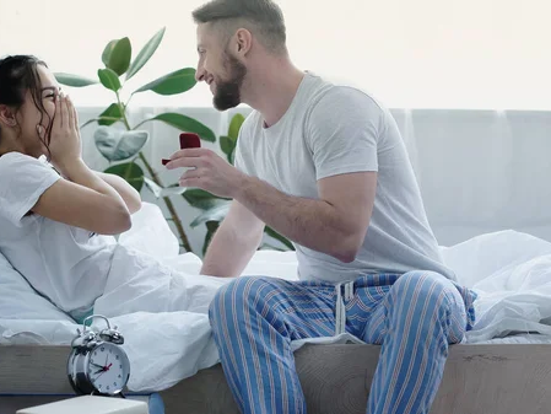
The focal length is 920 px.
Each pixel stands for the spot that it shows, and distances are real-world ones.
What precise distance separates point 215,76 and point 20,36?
1525 millimetres

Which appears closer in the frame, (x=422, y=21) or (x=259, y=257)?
(x=259, y=257)

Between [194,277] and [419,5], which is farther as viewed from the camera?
[419,5]

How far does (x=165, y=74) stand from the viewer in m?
3.65

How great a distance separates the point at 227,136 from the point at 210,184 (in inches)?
64.4

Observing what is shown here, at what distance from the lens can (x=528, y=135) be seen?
11.7 feet

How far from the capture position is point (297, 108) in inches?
78.7

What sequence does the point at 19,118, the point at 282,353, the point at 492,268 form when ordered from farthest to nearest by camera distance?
the point at 492,268 > the point at 19,118 > the point at 282,353

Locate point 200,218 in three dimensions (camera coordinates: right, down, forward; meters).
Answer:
(-0.27, 0.04, 3.28)

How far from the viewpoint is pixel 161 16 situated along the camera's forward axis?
12.1 feet

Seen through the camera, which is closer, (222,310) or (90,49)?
(222,310)

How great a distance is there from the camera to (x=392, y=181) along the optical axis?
1973 millimetres

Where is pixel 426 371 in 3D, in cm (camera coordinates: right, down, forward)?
(26, 28, 158)

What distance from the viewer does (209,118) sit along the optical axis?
3643 mm

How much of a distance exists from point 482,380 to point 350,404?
0.26 metres

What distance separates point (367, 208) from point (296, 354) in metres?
0.32

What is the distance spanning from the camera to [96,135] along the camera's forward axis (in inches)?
125

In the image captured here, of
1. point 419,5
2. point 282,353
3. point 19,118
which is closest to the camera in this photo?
point 282,353

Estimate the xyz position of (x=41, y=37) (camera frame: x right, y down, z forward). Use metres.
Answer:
(-0.92, -0.67, 3.65)

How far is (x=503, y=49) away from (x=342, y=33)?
631 millimetres

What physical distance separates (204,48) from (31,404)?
0.87 m

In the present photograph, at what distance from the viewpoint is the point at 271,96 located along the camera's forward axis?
2052 millimetres

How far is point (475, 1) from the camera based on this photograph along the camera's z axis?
3.56 metres
